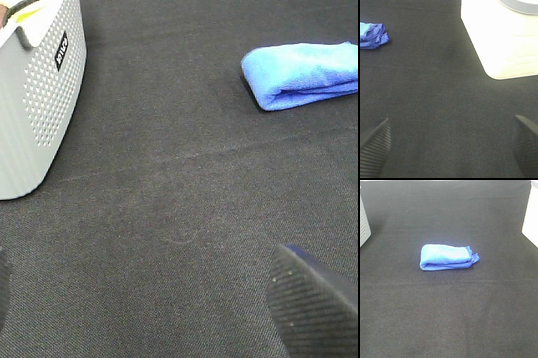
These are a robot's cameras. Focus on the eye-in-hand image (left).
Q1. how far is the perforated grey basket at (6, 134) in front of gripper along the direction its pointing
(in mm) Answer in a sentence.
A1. The gripper's remaining advance to be level with the perforated grey basket at (6, 134) is 239 mm.

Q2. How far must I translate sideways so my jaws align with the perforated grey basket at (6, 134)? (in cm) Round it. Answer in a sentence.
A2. Compared with the fingertips, the perforated grey basket at (6, 134) sits off to the side by 11 cm to the left.

